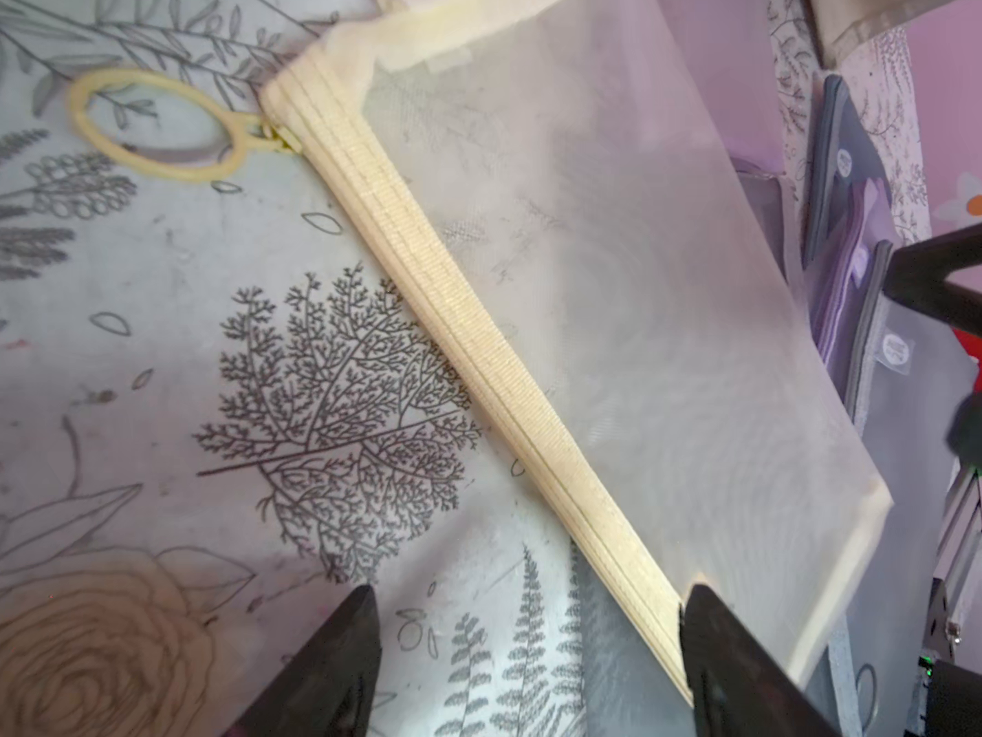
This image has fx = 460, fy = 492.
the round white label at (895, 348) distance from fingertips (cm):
25.2
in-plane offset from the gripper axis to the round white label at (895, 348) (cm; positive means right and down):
[19.4, 2.9]
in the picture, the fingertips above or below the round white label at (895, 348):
below
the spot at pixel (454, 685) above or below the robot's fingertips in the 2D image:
below
